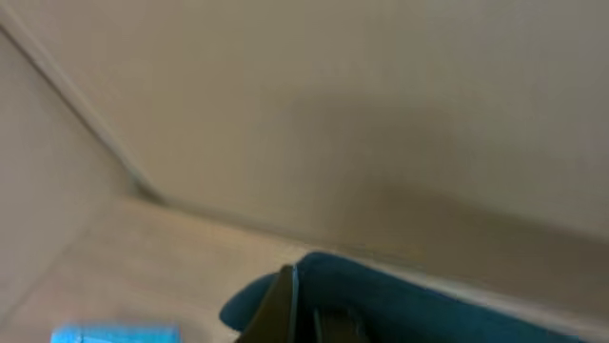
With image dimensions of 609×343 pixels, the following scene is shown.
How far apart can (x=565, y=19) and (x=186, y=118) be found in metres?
0.370

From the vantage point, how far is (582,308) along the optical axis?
41.9 cm

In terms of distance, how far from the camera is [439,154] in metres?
0.298

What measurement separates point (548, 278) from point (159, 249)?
0.606 metres

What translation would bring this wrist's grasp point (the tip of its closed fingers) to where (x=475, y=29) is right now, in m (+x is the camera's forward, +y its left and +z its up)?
(0.109, -0.114, 0.129)

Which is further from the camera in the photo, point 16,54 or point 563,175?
point 16,54

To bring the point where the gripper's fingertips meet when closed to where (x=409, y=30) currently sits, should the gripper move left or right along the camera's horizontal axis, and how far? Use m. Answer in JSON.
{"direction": "right", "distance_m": 0.075}

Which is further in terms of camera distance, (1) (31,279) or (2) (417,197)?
(1) (31,279)

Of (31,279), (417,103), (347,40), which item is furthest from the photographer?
(31,279)

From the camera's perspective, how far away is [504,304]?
462 mm

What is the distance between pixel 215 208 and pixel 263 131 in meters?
0.276

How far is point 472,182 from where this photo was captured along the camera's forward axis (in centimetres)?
31.0

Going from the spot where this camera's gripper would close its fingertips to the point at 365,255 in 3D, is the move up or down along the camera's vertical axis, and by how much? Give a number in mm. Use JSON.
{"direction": "down", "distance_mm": 105}

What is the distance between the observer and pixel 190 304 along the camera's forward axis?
49.5 cm

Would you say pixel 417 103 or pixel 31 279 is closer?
pixel 417 103

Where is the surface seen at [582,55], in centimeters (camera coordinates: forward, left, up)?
(19.5, -17.7, 7.4)

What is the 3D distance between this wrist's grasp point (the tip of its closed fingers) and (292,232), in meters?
0.451

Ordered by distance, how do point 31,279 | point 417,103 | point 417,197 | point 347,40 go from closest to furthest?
point 347,40 → point 417,103 → point 417,197 → point 31,279

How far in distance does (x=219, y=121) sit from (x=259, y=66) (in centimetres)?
10.9

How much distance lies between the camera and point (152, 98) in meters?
0.382

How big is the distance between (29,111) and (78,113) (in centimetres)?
6.9

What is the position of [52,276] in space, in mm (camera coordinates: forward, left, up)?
(542, 448, -185)

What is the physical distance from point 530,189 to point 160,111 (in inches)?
16.84

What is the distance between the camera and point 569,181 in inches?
10.67

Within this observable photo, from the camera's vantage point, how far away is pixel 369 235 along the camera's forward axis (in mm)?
460

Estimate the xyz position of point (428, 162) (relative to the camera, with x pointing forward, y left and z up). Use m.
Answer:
(0.310, -0.123, 0.010)

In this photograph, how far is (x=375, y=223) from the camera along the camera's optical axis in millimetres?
428
